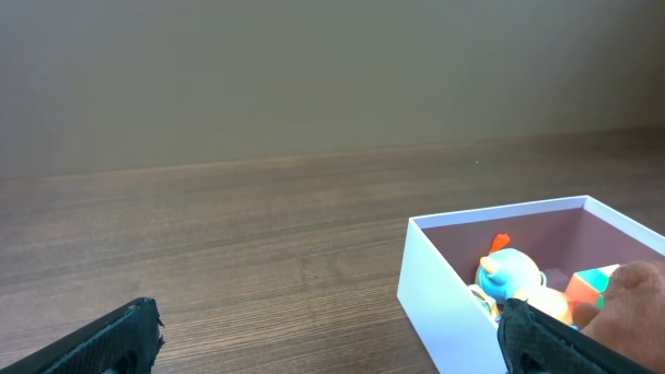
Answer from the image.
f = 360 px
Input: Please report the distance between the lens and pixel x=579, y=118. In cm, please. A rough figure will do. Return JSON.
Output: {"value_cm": 76}
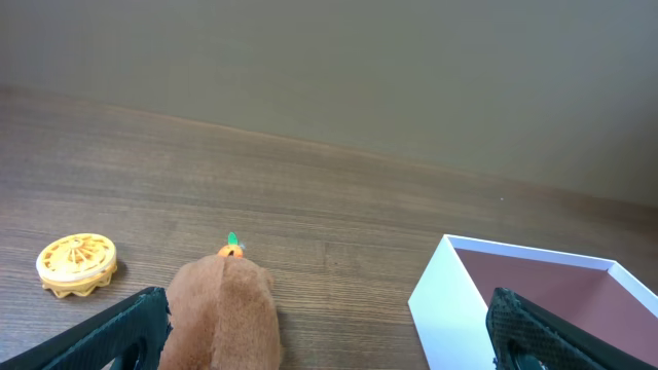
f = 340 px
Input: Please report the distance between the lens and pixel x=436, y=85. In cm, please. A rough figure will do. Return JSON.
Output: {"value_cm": 58}
